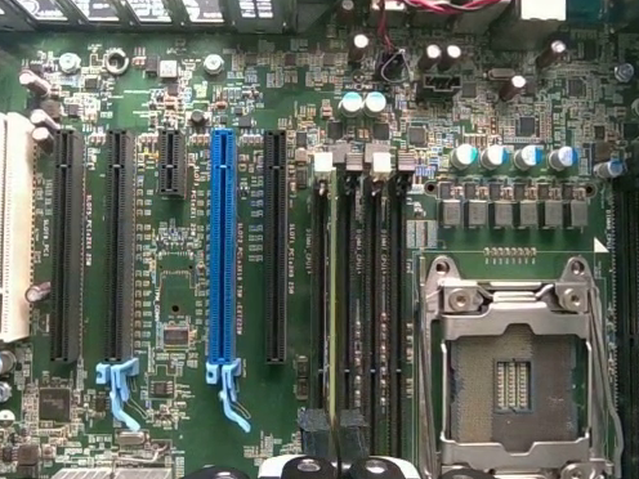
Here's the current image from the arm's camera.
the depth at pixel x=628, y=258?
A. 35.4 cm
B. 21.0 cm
B. 21.0 cm
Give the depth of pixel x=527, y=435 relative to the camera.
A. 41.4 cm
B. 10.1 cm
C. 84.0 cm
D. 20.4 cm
D. 20.4 cm
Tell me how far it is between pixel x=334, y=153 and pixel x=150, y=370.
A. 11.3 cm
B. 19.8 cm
A. 11.3 cm
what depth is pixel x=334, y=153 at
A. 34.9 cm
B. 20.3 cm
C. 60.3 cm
B. 20.3 cm
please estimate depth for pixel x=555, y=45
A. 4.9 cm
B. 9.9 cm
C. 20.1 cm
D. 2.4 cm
C. 20.1 cm
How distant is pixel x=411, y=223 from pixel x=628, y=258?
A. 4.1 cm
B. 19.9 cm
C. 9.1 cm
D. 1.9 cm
C. 9.1 cm
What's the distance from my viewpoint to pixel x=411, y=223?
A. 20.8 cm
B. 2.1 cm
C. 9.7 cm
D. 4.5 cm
A. 20.8 cm
